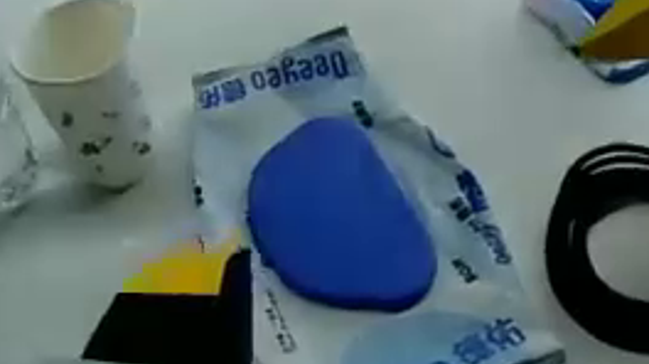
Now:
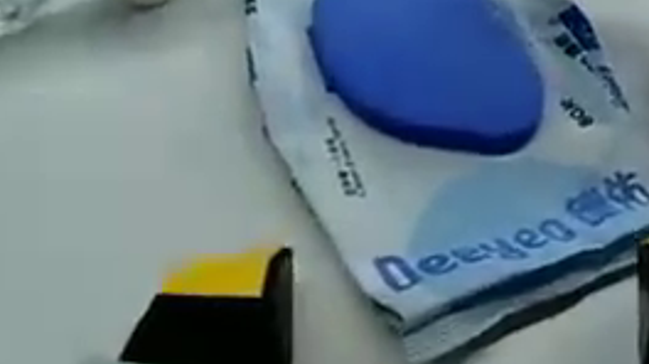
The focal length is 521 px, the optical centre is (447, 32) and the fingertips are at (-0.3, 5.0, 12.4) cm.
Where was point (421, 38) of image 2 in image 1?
[335, 218]
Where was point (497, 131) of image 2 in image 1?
[396, 294]
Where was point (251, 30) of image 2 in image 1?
[201, 220]
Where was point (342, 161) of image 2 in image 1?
[279, 325]
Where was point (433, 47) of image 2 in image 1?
[344, 226]
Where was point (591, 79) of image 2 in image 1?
[477, 239]
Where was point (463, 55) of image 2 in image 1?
[369, 229]
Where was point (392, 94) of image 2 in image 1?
[314, 268]
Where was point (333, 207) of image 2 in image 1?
[273, 362]
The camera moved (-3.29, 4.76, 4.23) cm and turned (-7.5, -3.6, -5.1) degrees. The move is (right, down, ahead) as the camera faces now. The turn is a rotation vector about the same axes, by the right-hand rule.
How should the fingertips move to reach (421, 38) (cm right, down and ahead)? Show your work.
Match in image 1: (335, 218)
Lens distortion: too large to triangulate
Depth: about 18.9 cm
Right of the camera = (x - centre x) * depth / focal length = (421 - 447) * 18.9 / 521 = -0.9 cm
Down from the camera = (y - centre y) * depth / focal length = (38 - 32) * 18.9 / 521 = 0.2 cm
From the fingertips = (right, down, depth) - fingertips = (-0.9, 0.2, 18.9) - (-0.3, 5.0, 12.4) = (-0.6, -4.8, 6.5) cm
Between the fingers? no
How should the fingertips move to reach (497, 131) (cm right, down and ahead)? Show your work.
Match in image 1: (396, 294)
Lens distortion: too large to triangulate
Depth: about 16.5 cm
Right of the camera = (x - centre x) * depth / focal length = (497 - 447) * 16.5 / 521 = 1.6 cm
Down from the camera = (y - centre y) * depth / focal length = (131 - 32) * 16.5 / 521 = 3.1 cm
From the fingertips = (right, down, depth) - fingertips = (1.6, 3.1, 16.5) - (-0.3, 5.0, 12.4) = (1.9, -1.9, 4.1) cm
Between the fingers? no
